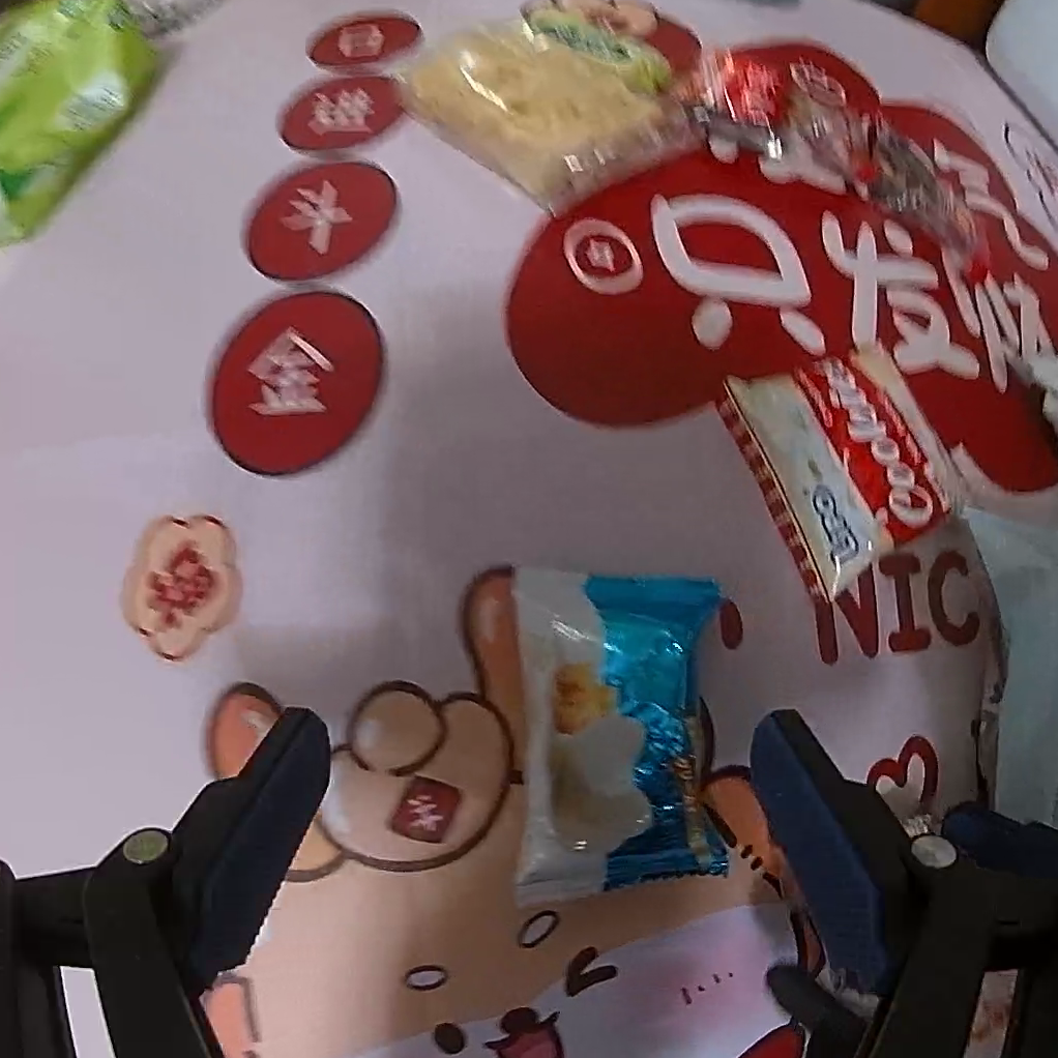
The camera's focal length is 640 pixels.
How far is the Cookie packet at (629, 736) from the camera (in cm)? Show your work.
Actual span ~ 3.9 cm
Endpoints: (526, 737), (700, 736)
Span in pixels = sqrt((700 - 526)**2 + (737 - 736)**2) = 174 px
Depth = focal length * actual span / span in pixels = 640 * 3.9 / 174 = 14.3 cm
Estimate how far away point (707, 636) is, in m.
0.165
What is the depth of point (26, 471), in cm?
15.7
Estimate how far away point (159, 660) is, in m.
0.149
